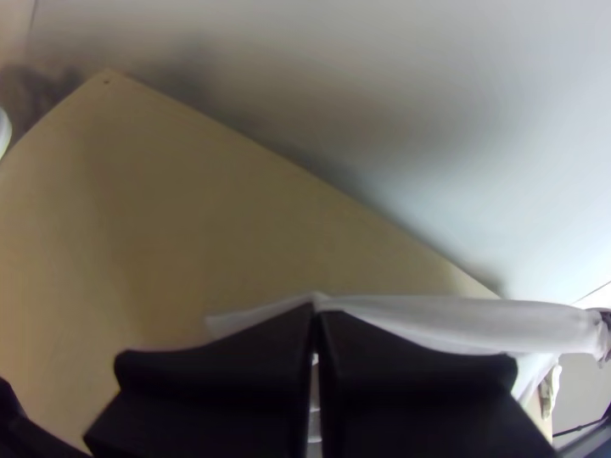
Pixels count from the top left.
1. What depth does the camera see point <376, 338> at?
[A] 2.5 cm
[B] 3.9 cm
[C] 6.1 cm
C
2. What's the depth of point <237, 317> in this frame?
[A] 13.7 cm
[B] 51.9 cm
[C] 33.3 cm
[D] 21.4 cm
D
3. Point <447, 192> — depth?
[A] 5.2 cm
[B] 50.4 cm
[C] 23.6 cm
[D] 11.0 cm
B
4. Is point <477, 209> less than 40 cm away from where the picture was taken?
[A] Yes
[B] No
B
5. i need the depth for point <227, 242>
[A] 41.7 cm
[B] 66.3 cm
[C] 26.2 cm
C
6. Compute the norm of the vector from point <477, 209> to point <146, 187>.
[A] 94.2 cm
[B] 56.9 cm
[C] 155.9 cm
B
